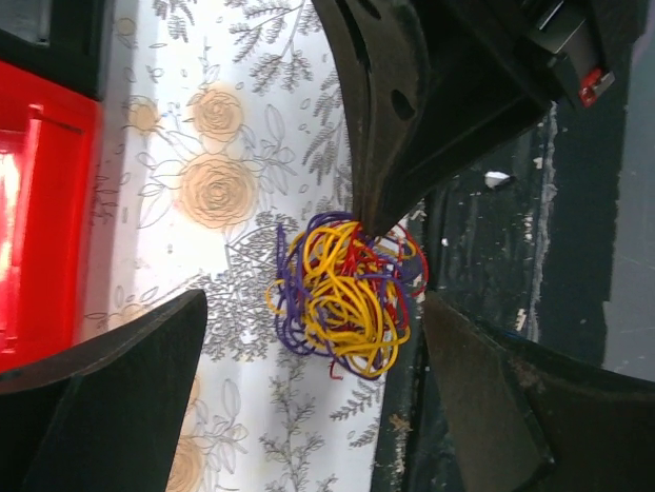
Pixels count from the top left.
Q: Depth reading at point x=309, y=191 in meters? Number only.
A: 0.230
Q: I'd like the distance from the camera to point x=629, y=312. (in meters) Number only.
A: 0.268
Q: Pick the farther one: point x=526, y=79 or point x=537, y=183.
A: point x=537, y=183
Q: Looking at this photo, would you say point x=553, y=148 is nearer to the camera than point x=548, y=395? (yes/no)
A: no
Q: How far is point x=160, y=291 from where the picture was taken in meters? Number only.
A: 0.213
